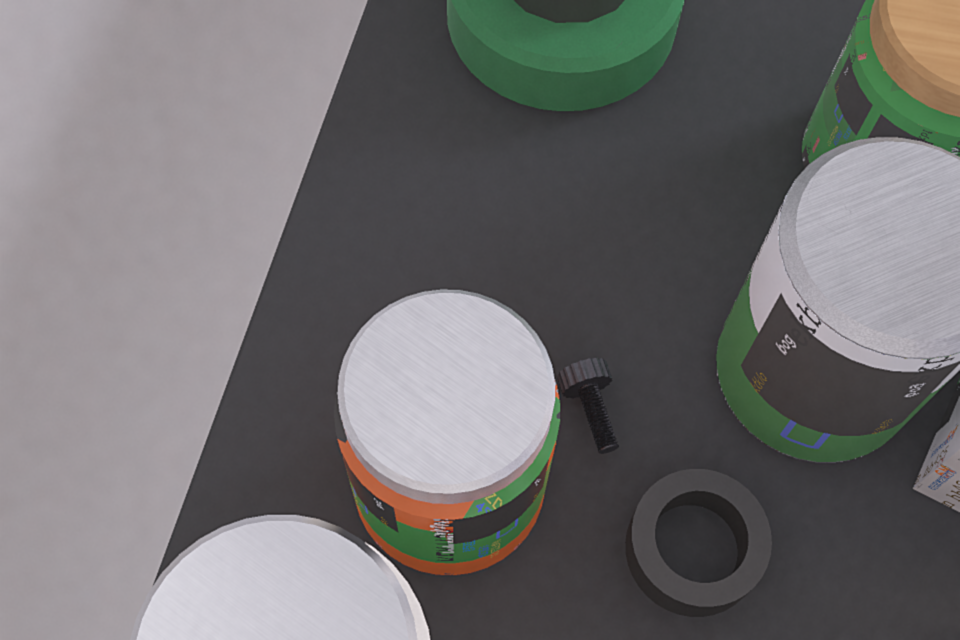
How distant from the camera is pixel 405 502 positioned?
367 millimetres

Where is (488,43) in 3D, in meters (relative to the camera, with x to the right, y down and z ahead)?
(0.003, -0.108, 0.494)

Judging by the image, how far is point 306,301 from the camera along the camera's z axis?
484 mm

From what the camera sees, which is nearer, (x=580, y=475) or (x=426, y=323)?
(x=426, y=323)

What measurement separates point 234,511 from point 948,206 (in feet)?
0.854

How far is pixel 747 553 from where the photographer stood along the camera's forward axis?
0.428 m

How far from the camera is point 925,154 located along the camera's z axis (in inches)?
15.18

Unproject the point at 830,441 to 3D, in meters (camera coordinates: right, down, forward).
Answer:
(0.121, 0.042, 0.435)

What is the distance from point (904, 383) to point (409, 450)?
15.2cm

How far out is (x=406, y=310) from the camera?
1.219 feet

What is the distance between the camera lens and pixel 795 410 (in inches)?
16.63

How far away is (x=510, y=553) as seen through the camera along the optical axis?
0.446 meters

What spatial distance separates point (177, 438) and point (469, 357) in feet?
2.278

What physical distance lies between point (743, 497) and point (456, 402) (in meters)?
0.129

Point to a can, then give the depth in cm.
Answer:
(849, 303), 36.5 cm

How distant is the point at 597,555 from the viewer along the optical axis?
0.446 m

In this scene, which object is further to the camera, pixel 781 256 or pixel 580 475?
pixel 580 475
